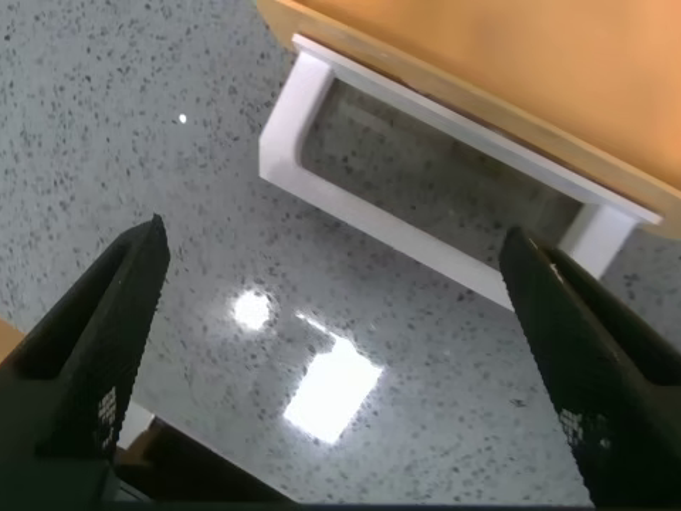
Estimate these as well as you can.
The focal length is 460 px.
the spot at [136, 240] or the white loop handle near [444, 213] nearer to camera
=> the spot at [136, 240]
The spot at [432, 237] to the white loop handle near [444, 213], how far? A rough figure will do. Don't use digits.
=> thirty-eight millimetres
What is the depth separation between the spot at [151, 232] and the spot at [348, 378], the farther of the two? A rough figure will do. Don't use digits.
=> one hundred twenty-four millimetres
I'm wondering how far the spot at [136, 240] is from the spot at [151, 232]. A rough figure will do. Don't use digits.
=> six millimetres
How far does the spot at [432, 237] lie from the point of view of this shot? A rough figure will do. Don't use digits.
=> one hundred ninety-two millimetres
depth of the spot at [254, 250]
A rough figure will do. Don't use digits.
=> two hundred thirty-two millimetres
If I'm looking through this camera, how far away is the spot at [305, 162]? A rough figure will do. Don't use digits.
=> two hundred twenty-six millimetres
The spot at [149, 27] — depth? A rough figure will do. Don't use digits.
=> two hundred twenty-three millimetres
